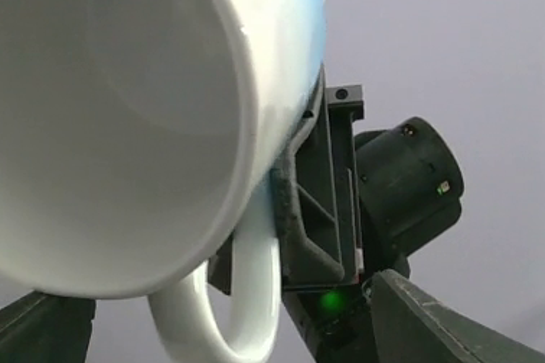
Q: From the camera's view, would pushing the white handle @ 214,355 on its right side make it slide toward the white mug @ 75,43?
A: Yes.
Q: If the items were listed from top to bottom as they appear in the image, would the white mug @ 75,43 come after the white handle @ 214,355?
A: No.
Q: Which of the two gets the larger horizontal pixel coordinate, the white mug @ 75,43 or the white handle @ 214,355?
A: The white handle.
